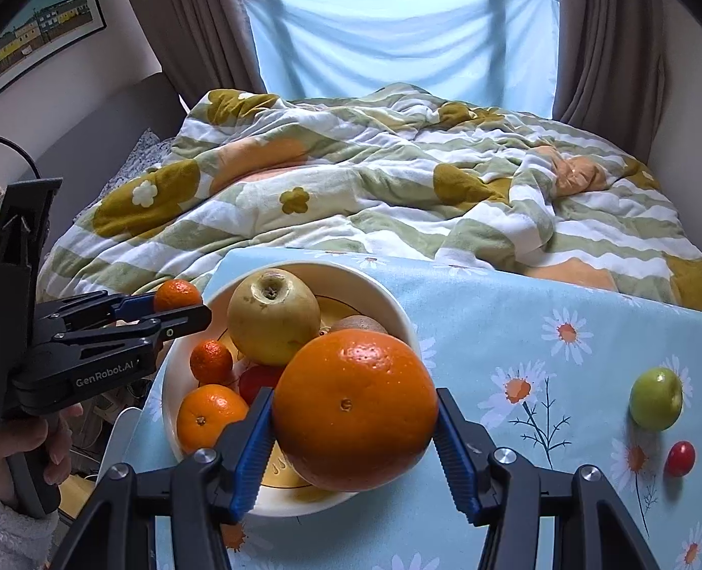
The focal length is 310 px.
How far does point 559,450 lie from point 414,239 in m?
0.439

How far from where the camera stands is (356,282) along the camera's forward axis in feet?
0.806

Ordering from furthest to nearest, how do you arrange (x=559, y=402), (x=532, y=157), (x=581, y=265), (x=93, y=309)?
(x=532, y=157), (x=581, y=265), (x=559, y=402), (x=93, y=309)

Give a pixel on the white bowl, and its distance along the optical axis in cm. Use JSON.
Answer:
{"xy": [405, 320], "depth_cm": 21.2}

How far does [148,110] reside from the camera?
1.007 m

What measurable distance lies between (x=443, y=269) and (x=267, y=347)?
17.5cm

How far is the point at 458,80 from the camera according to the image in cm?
107.1

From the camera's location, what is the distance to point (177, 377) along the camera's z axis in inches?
8.60

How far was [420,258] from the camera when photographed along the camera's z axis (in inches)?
20.19

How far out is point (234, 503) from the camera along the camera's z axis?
58mm

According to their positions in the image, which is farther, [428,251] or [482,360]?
[428,251]

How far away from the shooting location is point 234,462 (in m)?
0.070

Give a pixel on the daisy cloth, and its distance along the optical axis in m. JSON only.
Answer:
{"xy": [529, 325], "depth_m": 0.231}

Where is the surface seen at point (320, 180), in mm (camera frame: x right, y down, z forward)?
(-66, -228, 651)

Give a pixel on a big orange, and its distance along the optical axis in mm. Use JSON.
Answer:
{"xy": [354, 409], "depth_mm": 84}

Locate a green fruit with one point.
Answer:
(656, 399)

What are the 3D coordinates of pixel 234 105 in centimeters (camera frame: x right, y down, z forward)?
(-35.9, -57.4, 81.2)

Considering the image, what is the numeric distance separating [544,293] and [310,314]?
20.9 cm

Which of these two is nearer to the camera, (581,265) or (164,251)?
(581,265)

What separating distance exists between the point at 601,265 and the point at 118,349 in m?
0.657

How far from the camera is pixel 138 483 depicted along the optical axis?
0.191 feet
